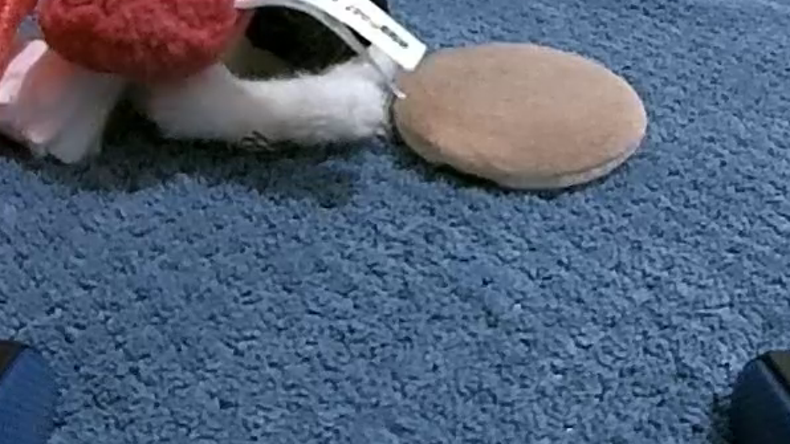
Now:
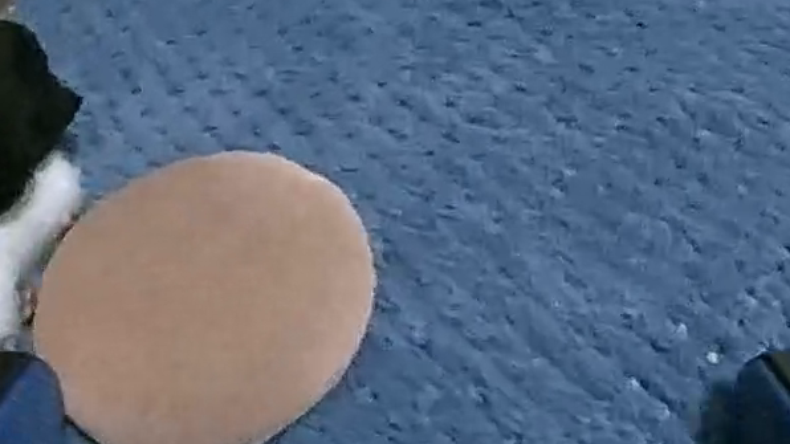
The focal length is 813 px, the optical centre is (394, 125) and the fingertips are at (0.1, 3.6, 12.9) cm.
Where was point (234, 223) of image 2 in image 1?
[545, 65]
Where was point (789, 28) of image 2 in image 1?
out of view
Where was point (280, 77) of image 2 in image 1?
[504, 32]
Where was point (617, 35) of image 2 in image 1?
[719, 23]
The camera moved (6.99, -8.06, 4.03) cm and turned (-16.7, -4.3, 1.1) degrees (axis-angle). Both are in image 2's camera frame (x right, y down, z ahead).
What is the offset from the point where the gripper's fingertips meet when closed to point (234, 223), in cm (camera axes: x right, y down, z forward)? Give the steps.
Same point in image 1: (545, 65)
Lens distortion: small
With the camera's turn undone = (545, 65) rotated by (16.7, 4.3, -1.1) degrees = (619, -193)
Disparity in y = -193 - 223 = -416 px
Pixels from centre = -193 - 125 = -318 px
Depth = (focal length * move down - pixels from centre * move ahead) / disparity = (813 * (-8.06) - (-318) * 4.03) / (-416) = (-6552.78 - (-1281.54)) / (-416) = -5271.24 / (-416) = 12.7 cm
Right of the camera = (x - centre x) * depth / focal length = (234 - 394) * 12.7 / 813 = -2.5 cm
Down from the camera = (y - centre y) * depth / focal length = (223 - 125) * 12.7 / 813 = 1.5 cm
Offset = (right, down, depth) - fingertips = (-2.5, 1.5, 12.7) - (0.1, 3.6, 12.9) = (-2.6, -2.1, -0.2) cm
Between the fingers? no
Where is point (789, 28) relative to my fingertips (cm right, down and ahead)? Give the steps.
Same point in image 1: out of view, so can't triangulate
Depth by eye: about 17.4 cm
Right of the camera: about 9.3 cm
Down from the camera: about -2.3 cm
Offset = (right, down, depth) - fingertips = (9.3, -2.3, 17.4) - (0.1, 3.6, 12.9) = (9.2, -5.9, 4.5) cm
Between the fingers? no
